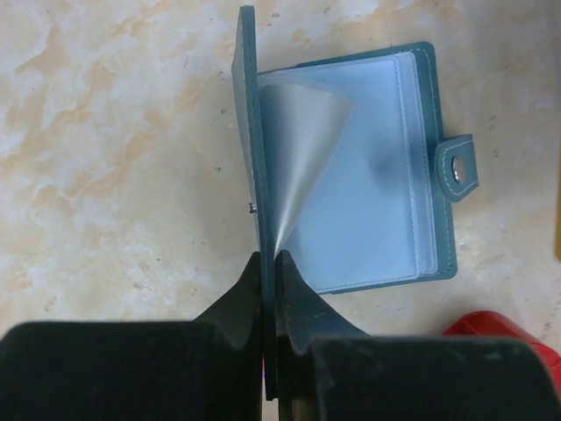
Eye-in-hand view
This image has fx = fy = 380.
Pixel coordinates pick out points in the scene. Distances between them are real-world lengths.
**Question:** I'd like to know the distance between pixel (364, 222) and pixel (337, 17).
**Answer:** 3.6 in

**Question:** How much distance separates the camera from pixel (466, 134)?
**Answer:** 6.7 in

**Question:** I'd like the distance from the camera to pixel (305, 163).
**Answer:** 5.4 in

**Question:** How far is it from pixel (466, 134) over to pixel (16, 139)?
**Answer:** 8.1 in

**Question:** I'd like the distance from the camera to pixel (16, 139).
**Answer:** 6.8 in

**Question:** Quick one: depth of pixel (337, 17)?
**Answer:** 6.4 in

